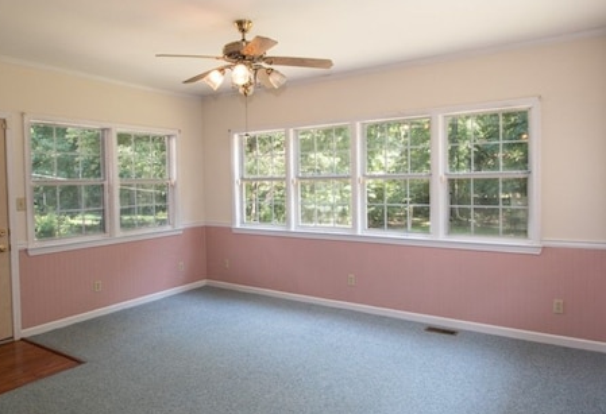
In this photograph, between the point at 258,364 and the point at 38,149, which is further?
the point at 38,149

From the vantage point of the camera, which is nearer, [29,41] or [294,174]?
[29,41]

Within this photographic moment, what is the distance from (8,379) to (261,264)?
267 centimetres

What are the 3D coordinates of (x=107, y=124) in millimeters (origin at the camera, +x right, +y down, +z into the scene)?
(-2131, -912, 4700)

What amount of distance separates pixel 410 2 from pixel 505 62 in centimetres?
141

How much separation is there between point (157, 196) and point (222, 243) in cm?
103

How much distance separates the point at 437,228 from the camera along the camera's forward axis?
4071 mm

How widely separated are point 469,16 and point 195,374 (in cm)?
331

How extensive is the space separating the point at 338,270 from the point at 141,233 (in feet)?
7.76

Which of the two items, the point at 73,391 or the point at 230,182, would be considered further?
the point at 230,182

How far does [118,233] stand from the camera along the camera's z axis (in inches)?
193

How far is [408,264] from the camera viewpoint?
425 cm

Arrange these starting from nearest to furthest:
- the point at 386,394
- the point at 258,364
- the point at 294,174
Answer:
the point at 386,394 → the point at 258,364 → the point at 294,174

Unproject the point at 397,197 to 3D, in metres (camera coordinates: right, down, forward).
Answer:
(0.99, -0.11, 4.37)

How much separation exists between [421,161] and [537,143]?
1.06 metres

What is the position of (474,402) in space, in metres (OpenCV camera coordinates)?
(1.10, 1.24, 2.75)

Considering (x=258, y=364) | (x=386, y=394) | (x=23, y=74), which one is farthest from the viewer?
(x=23, y=74)

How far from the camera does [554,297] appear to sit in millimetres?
3524

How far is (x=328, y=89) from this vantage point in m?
4.66

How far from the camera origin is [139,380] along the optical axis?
3240 mm

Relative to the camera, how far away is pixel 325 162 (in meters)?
4.86

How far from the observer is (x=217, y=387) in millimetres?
3088

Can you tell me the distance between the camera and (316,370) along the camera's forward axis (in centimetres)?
329
